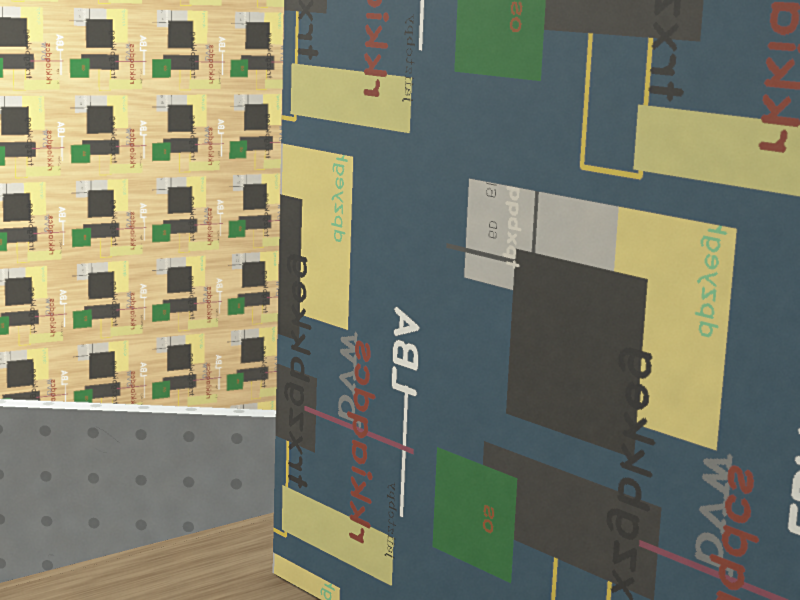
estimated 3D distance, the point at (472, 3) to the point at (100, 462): 1.0 m
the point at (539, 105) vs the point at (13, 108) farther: The point at (13, 108)
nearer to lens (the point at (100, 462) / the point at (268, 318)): The point at (100, 462)
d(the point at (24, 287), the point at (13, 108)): 0.3 m
